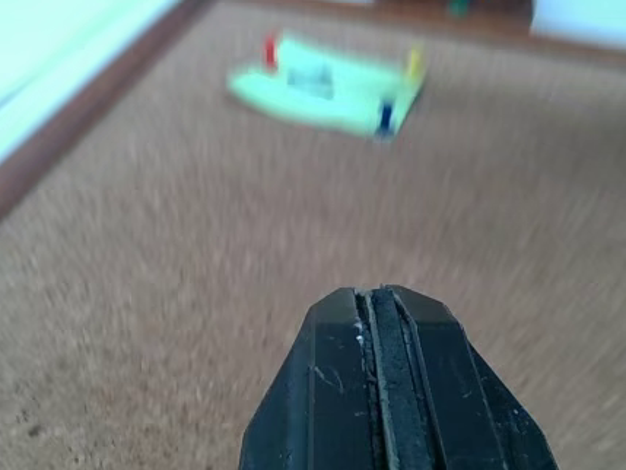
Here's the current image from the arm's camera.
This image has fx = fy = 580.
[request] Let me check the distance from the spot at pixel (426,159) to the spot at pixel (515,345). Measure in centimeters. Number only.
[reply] 8.6
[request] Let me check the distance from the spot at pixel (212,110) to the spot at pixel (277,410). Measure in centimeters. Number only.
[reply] 19.3
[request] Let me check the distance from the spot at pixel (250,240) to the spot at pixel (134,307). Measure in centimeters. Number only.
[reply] 4.3
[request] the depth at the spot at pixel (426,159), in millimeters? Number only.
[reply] 223
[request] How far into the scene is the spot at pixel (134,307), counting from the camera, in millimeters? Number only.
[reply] 170
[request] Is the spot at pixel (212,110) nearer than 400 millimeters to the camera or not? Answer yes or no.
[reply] Yes
